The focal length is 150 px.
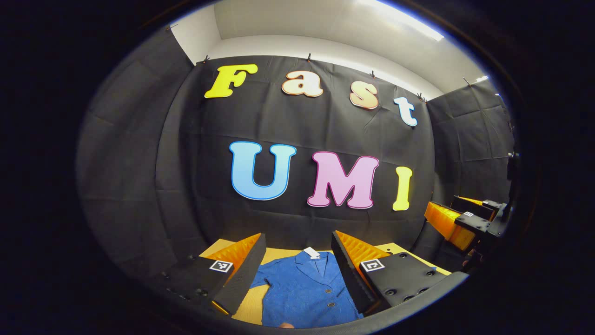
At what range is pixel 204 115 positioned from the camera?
71.5 cm

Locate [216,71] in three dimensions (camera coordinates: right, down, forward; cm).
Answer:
(-58.5, -81.1, 72.6)

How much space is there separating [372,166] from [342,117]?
36.9cm

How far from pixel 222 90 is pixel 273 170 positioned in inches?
26.72

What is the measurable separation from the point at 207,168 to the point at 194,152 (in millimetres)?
137

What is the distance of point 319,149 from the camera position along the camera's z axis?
2.551 feet

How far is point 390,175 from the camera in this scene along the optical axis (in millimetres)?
770

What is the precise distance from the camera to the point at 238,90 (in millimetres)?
742

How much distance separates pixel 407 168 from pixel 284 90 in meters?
0.951

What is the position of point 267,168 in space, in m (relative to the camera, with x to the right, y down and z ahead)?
(-0.151, -0.013, 0.748)

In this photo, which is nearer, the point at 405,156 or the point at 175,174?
the point at 175,174

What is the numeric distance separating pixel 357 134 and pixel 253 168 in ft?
2.033

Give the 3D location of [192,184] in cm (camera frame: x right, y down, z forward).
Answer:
(-59.9, 8.8, 69.4)

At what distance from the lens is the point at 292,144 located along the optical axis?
76.6 centimetres

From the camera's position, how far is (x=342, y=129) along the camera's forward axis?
79.2 centimetres

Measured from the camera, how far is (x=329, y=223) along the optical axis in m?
0.767

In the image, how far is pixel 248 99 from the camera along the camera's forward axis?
29.43 inches

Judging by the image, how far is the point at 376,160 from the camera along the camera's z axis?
767 mm

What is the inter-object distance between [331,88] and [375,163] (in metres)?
0.601
